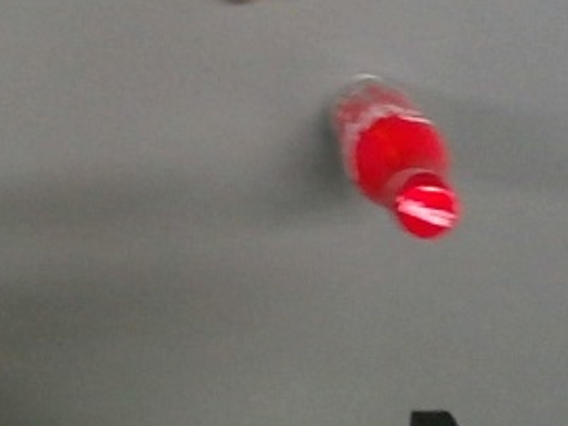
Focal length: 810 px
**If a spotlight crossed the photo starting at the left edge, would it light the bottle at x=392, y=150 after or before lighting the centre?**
after

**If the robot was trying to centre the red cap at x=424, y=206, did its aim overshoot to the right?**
no

